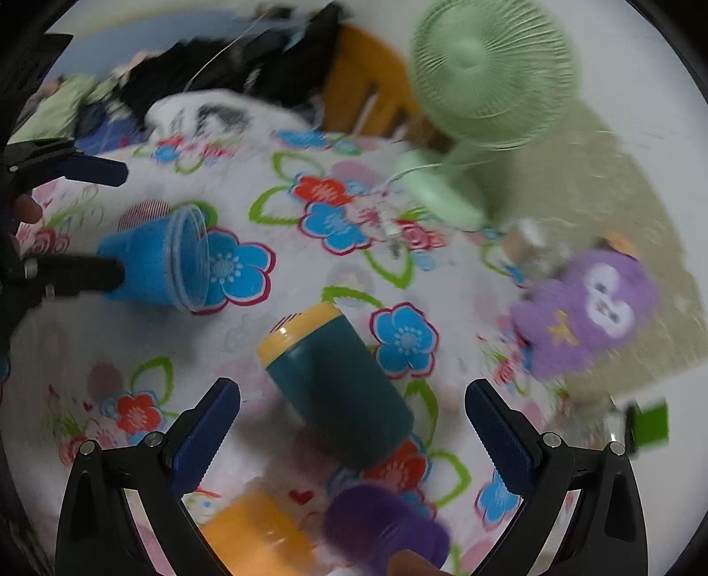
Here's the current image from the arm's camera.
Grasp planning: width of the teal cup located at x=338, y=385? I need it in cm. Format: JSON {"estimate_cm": 6.1}
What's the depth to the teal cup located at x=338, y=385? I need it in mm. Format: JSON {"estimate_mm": 156}
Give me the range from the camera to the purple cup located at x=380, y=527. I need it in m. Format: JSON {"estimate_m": 0.112}
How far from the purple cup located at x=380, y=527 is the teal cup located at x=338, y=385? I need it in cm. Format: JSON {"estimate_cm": 9.0}
